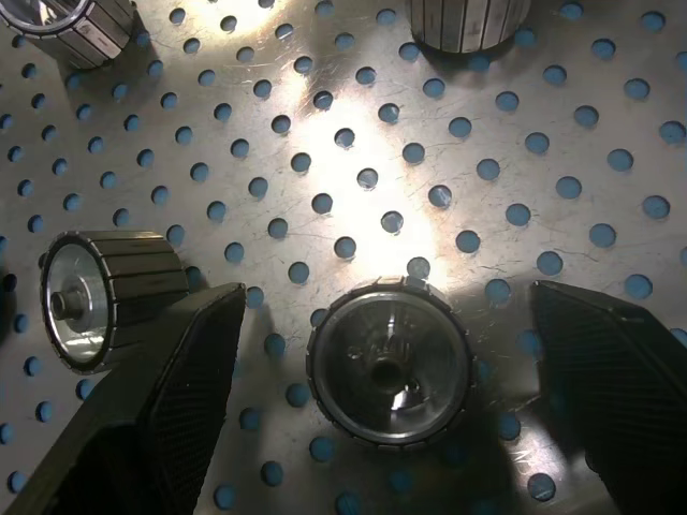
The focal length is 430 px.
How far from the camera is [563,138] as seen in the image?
111 mm

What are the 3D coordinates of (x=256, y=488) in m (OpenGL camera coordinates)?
(-0.023, -0.059, -0.109)

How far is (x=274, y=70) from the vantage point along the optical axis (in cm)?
13.2

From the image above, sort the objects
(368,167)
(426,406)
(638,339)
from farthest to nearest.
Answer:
(368,167)
(426,406)
(638,339)

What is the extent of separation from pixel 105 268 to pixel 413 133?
0.286ft

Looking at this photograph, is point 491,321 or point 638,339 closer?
point 638,339

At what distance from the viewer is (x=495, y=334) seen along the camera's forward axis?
0.10m

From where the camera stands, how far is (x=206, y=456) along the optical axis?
0.08 meters

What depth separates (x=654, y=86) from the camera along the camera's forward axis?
0.11m

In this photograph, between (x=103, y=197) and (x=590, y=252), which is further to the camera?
(x=103, y=197)

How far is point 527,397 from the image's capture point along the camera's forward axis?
100mm

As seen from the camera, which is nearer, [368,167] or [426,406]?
[426,406]

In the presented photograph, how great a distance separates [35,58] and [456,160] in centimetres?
15.6

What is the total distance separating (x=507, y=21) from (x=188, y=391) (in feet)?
0.40

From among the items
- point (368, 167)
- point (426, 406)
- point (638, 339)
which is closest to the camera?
point (638, 339)

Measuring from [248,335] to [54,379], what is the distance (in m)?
0.07

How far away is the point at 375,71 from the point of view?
12.5 cm

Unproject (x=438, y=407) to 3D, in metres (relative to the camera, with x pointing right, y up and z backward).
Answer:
(0.021, -0.032, -0.091)

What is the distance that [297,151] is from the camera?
0.410 ft

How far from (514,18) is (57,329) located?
14.8 centimetres

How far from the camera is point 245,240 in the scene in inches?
4.82

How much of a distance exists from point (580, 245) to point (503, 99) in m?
0.04

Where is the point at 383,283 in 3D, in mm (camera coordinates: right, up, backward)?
(10, -5, -100)
